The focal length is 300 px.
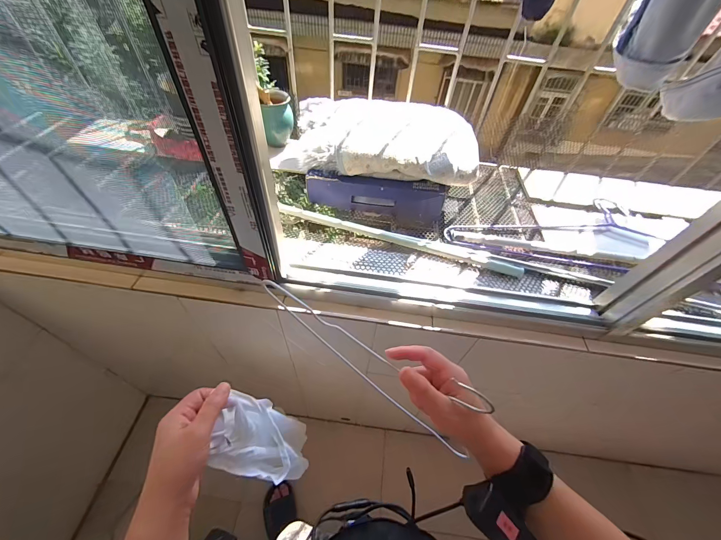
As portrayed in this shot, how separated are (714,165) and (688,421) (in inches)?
43.73

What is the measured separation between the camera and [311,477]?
1.104 metres

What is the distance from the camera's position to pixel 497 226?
2.676ft

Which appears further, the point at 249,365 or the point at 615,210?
the point at 249,365

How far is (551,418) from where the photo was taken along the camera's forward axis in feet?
5.638

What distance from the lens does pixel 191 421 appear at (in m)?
0.308

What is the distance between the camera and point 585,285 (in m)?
0.671

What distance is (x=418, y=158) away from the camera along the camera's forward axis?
0.730m

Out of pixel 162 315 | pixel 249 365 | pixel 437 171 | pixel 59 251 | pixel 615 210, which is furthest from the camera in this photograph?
pixel 249 365

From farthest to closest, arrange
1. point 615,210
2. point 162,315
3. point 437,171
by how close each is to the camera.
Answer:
point 162,315
point 615,210
point 437,171

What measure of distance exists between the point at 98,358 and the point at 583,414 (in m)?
2.173

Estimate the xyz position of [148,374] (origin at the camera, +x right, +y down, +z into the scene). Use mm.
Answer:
(-772, 380, 1109)

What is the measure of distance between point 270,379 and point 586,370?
1562 mm

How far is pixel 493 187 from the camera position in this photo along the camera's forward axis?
0.936 m

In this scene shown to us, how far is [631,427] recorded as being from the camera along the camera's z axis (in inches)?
58.10

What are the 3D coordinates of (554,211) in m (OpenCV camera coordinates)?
(0.550, -0.166, 0.863)

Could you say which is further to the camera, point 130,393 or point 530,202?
point 130,393

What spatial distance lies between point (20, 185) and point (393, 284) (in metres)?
0.628

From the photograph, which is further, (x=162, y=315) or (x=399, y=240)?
(x=162, y=315)

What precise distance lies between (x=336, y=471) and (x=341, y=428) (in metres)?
0.140

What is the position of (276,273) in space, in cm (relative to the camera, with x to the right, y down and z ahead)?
(-15.6, 0.7, 56.4)

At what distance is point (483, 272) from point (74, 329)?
3.740 feet

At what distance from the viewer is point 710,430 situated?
126.6cm
